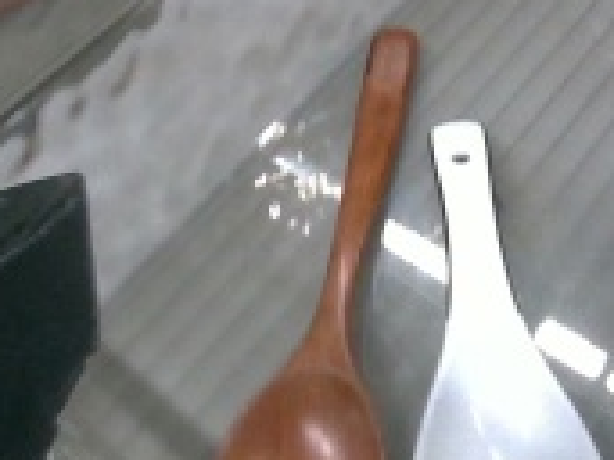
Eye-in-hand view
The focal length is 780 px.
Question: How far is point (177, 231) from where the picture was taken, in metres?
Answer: 0.242 m

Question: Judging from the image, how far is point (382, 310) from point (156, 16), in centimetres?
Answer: 9.7 cm

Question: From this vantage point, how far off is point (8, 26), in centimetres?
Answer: 24.8 cm

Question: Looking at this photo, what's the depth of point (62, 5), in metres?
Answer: 0.258 m

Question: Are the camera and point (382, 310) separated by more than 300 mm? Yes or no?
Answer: no

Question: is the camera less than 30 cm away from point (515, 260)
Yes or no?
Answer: yes

